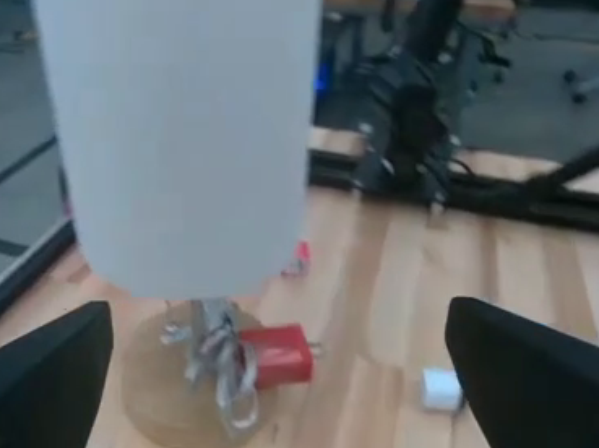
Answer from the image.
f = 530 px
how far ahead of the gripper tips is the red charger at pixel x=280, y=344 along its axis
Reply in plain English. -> Projected onto the approach axis, the distance from the fingertips to the red charger at pixel x=280, y=344 comes to 28.6 cm.
